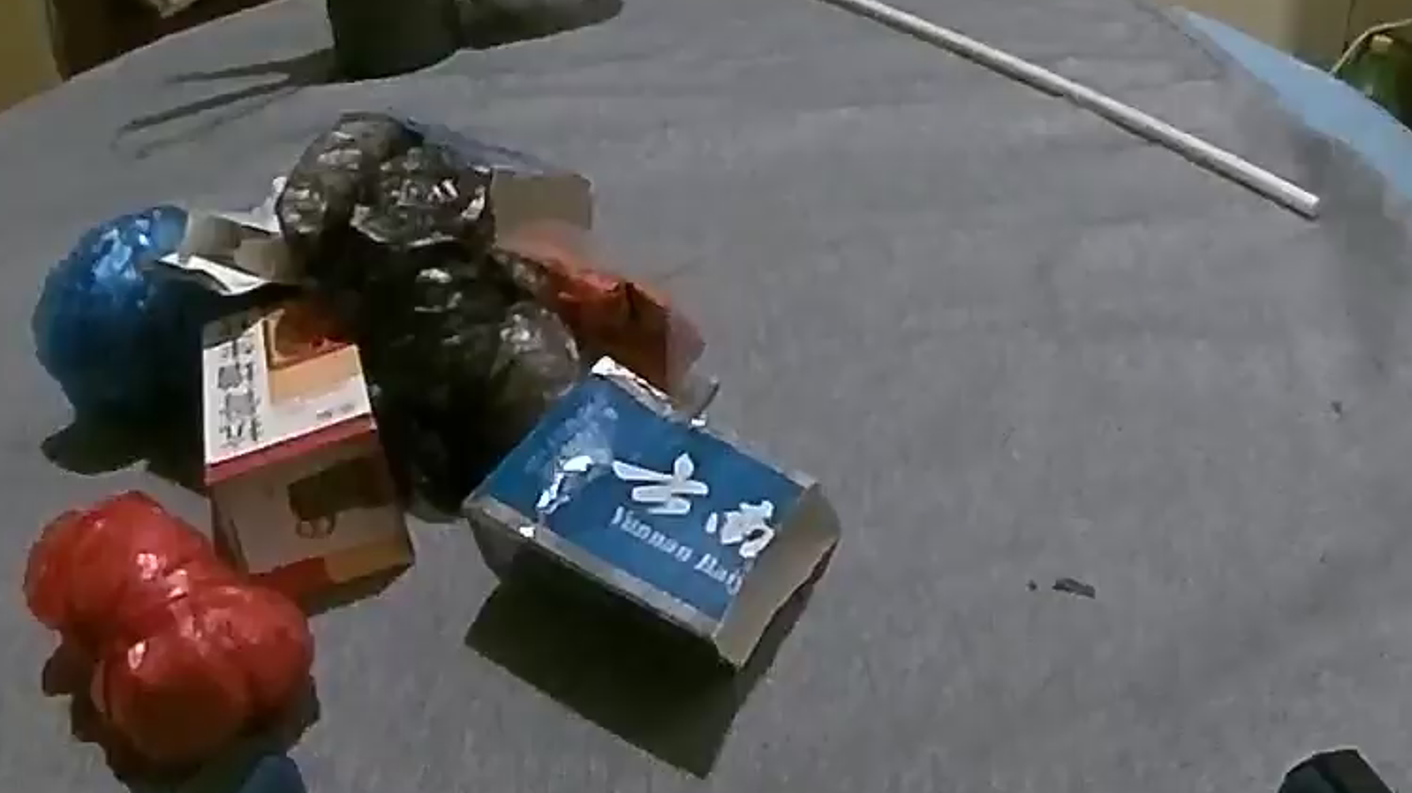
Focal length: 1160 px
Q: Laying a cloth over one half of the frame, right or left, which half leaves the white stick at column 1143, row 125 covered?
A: Right
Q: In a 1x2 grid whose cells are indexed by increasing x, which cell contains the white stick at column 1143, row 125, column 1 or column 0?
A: Column 1
